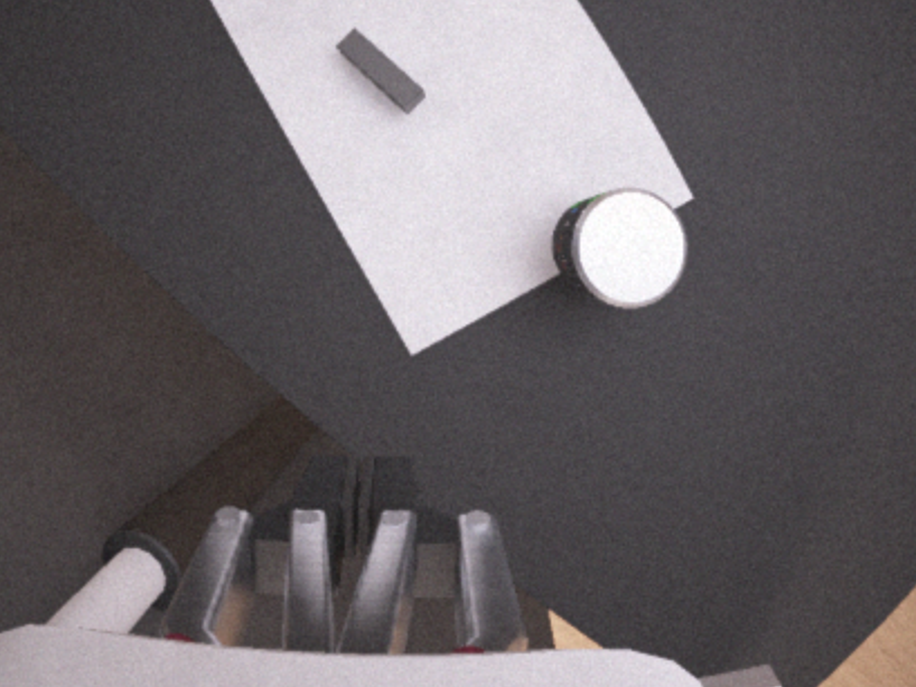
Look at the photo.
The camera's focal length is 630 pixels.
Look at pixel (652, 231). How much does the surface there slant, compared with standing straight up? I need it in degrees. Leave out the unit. 90
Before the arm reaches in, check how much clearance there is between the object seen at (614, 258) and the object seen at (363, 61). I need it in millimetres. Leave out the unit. 139
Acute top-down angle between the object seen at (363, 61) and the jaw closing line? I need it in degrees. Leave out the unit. 45
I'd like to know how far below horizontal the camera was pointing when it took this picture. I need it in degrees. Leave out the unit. 80
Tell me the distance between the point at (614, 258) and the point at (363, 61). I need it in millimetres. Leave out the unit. 235
